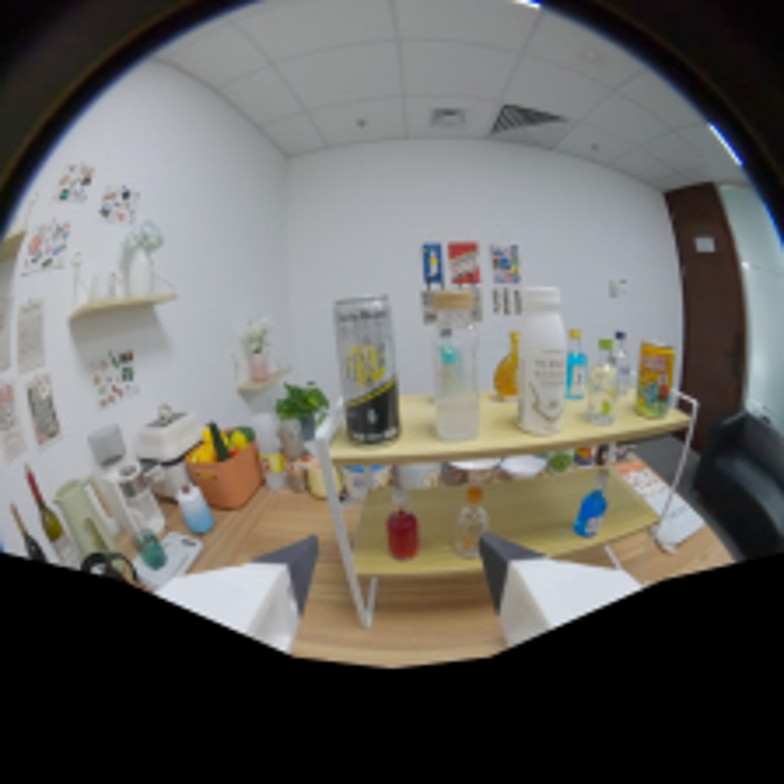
Would the dark tall can-like container at (369, 369) make it through a 12 centimetres-wide passage? (yes/no)
=> Yes
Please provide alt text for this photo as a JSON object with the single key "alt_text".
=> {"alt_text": "Fisheye view of a two-tier shelf holding bottles and cans on a wooden surface, with two gripper fingers in the foreground."}
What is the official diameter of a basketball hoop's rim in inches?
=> 18 inches.
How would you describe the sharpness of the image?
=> Somewhat soft and low in resolution.
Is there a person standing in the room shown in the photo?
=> No, nobody is visible.
